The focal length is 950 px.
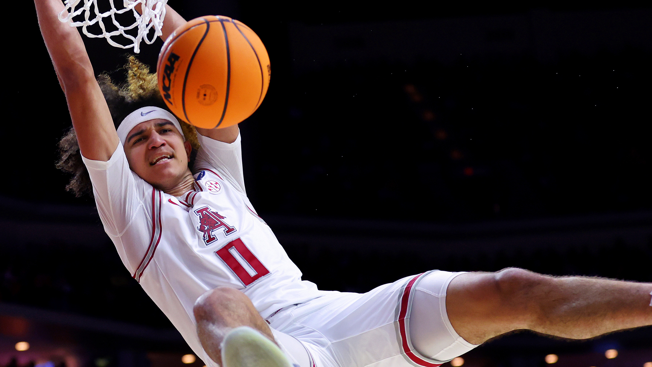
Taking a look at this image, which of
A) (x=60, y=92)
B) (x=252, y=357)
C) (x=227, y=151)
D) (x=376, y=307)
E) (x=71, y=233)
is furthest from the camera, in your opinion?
(x=71, y=233)

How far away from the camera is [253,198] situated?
14378mm

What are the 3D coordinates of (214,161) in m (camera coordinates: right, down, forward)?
(-0.51, -0.10, 4.32)

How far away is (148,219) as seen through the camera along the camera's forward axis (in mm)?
3906

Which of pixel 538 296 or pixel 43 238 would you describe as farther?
pixel 43 238

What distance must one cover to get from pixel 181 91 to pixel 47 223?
10.8 metres

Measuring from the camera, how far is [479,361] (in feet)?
54.5

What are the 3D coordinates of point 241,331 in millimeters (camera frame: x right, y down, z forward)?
(-249, 439, 2837)

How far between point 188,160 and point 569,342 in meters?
11.5

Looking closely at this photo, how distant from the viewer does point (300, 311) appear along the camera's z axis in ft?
12.3

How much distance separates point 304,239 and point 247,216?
11.1 metres

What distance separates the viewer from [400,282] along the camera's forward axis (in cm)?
367

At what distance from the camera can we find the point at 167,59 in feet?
12.5

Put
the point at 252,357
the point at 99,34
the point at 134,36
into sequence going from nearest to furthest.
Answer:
the point at 252,357, the point at 99,34, the point at 134,36

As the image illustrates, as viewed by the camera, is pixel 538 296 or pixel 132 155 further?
pixel 132 155

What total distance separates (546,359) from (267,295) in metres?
13.8

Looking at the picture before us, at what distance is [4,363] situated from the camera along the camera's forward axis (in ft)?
48.7

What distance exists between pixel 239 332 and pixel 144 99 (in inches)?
84.2

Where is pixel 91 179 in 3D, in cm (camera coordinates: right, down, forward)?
(-96, -2, 389)

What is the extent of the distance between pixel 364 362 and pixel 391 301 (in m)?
0.26

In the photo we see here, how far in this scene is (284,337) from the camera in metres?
3.43

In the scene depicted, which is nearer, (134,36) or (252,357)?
(252,357)

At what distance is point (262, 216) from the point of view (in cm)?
1419
